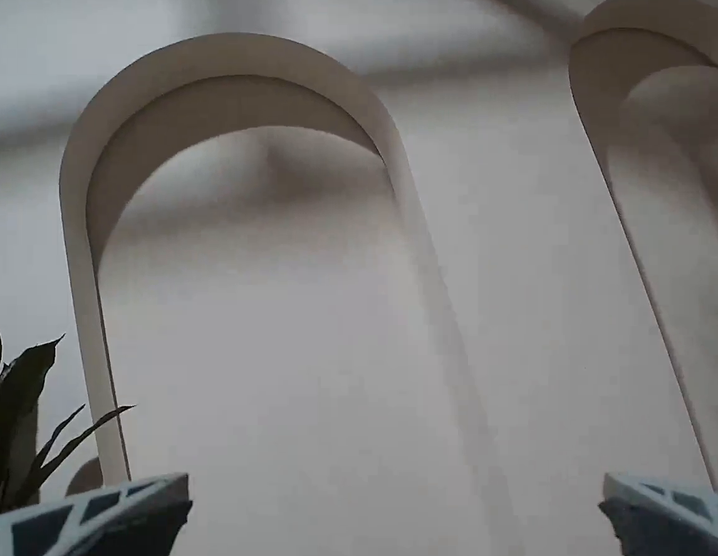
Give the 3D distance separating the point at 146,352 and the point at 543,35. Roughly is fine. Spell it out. One hundred thirty-four centimetres
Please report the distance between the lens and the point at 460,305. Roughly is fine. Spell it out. One hundred thirty-nine centimetres
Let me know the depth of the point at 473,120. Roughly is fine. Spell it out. One hundred fifty-four centimetres
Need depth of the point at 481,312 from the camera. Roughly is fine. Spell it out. One hundred thirty-nine centimetres
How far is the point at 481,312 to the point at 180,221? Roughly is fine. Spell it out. Seventy-nine centimetres
